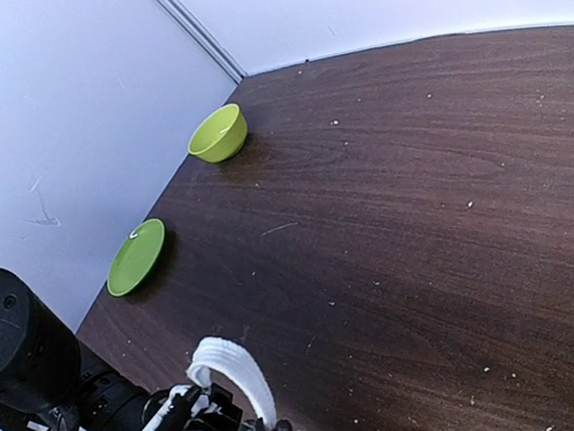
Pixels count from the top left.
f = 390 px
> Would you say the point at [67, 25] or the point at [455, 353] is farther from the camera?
the point at [67, 25]
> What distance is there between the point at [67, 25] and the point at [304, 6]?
roughly 45.7 centimetres
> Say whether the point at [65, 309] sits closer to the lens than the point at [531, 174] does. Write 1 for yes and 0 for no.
0
